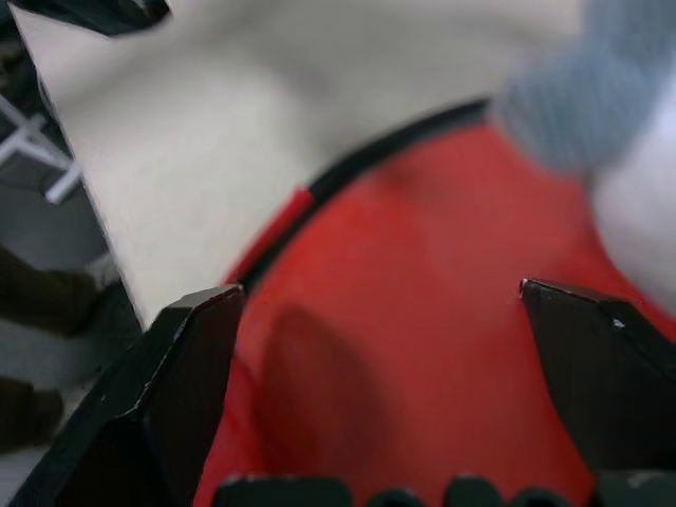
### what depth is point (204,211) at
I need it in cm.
17

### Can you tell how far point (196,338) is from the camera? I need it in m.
0.07

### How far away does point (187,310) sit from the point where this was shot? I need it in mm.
77

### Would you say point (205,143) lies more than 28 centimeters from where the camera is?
no

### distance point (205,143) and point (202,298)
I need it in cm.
13

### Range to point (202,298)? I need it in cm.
9

